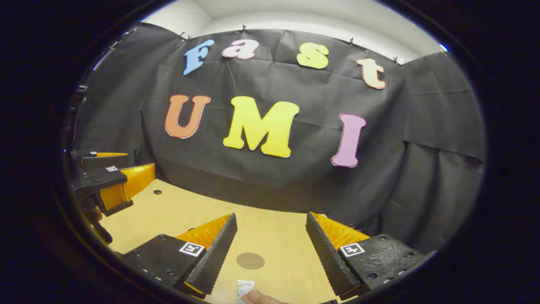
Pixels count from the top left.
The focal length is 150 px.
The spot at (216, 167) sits 24.7 in from the camera.
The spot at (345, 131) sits 22.2 in from the camera.
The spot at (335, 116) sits 21.7 in from the camera.
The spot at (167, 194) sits 24.6 in from the camera.
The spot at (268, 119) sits 22.7 in from the camera.
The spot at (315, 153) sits 23.4 in from the camera.
